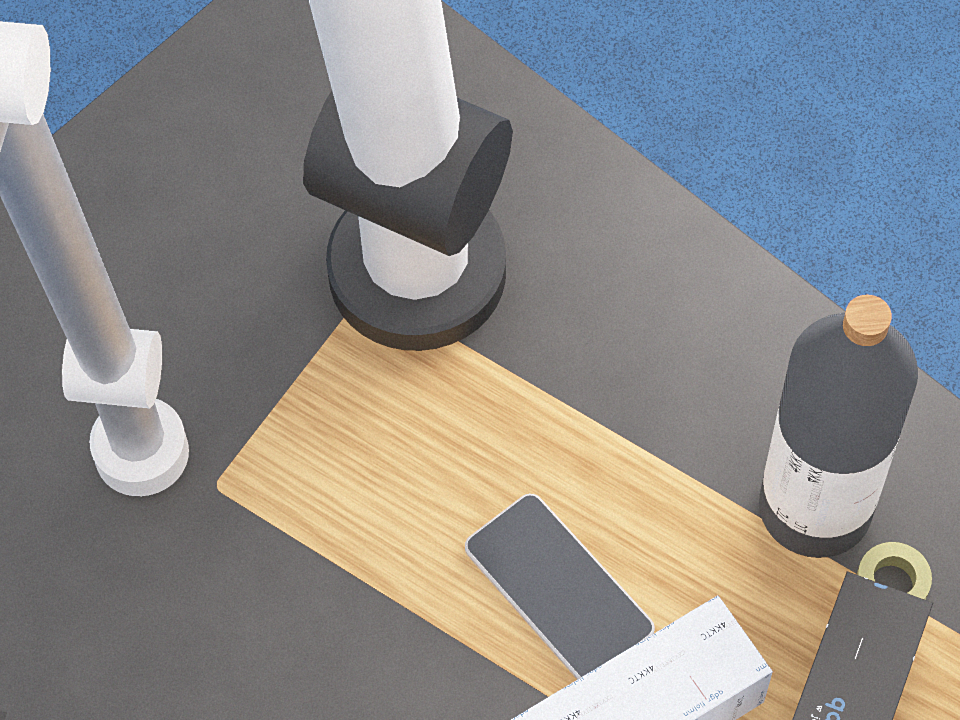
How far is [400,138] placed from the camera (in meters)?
1.66

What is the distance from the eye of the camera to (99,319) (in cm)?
161.0

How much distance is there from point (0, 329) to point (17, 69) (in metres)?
0.65

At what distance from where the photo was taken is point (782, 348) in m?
1.90

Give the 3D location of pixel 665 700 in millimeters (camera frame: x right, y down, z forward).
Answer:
(132, 243, 1698)

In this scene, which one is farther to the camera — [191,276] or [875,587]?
[191,276]

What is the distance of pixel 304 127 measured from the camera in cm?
200.5

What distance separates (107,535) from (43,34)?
597 millimetres

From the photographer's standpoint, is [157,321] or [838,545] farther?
[157,321]

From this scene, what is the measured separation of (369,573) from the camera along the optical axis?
5.971 ft

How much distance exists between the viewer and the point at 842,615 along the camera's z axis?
171.4 centimetres

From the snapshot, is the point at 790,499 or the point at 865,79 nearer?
the point at 790,499

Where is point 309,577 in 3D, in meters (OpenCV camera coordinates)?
(-0.130, 0.166, 1.820)

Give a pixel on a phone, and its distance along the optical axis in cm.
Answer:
(557, 586), 180.4 cm

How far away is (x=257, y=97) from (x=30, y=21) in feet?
3.63

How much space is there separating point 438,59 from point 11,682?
57.8cm

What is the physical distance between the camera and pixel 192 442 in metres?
1.87

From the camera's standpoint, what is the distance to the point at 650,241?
1950 mm
